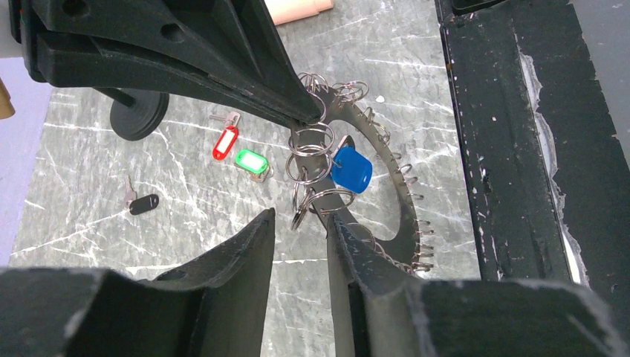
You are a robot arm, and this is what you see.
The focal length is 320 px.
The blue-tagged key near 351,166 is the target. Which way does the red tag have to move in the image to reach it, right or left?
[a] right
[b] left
a
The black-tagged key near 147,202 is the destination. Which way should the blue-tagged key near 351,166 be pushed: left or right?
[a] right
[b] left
b
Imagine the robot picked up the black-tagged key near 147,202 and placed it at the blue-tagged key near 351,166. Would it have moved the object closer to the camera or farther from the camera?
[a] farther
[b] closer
b
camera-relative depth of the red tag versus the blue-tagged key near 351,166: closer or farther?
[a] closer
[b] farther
b
